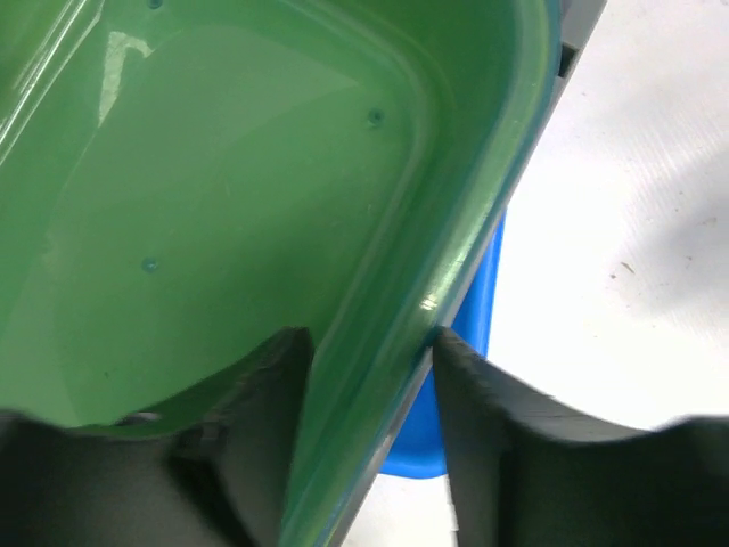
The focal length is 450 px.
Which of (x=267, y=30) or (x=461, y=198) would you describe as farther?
(x=267, y=30)

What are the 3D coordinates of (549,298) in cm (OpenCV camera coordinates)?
(18.0, 1.9, 43.4)

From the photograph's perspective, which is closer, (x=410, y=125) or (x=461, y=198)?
(x=461, y=198)

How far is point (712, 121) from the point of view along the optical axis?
0.416 meters

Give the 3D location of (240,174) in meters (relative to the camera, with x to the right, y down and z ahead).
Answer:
(-0.061, -0.050, 0.218)

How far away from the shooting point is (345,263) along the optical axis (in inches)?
8.49

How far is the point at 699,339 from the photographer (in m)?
0.421

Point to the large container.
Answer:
(566, 39)

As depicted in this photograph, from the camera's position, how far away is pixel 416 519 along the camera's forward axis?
45.2 centimetres

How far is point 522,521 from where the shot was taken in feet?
0.209

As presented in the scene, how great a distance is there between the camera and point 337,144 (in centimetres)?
21.7

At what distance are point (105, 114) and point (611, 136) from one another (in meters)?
0.423

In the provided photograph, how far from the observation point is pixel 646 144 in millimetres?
422

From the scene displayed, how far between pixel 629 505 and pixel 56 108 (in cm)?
27.1

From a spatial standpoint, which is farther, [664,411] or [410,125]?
[664,411]

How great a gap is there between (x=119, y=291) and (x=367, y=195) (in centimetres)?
13.1

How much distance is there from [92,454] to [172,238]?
0.629 ft

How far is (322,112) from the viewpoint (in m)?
0.217
